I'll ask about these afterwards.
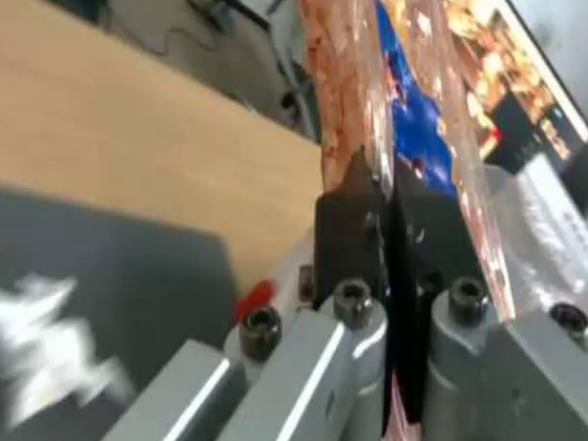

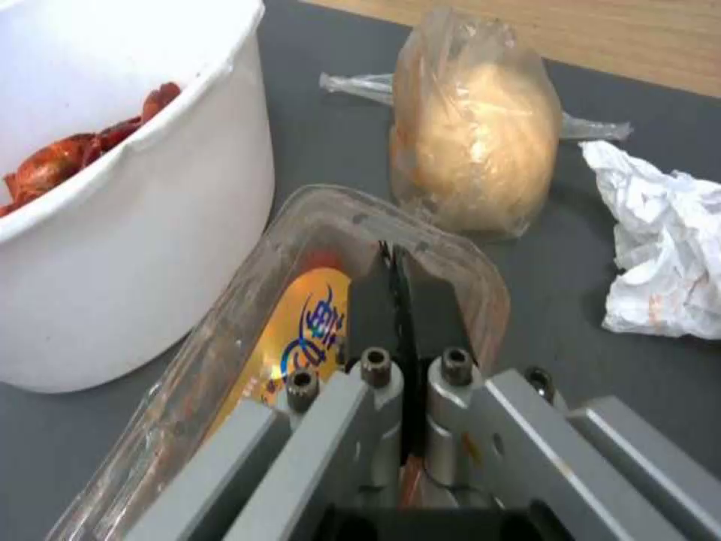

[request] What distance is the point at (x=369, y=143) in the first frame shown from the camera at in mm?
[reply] 130 mm
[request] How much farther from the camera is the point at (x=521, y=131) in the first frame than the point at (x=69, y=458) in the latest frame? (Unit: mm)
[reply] 1267 mm
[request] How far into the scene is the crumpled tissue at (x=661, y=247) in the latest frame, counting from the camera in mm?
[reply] 154 mm
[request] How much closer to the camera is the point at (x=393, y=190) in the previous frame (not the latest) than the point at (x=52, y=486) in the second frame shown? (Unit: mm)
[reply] 51 mm
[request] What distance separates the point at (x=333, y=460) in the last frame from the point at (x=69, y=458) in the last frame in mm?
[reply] 189 mm
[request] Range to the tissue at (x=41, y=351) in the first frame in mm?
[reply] 352 mm
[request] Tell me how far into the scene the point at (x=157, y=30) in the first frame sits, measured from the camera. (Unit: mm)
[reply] 2394 mm
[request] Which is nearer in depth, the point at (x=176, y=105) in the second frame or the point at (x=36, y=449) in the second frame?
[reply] The point at (x=176, y=105) in the second frame
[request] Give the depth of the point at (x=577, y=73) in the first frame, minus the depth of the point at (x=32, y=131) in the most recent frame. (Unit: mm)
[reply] 3944 mm
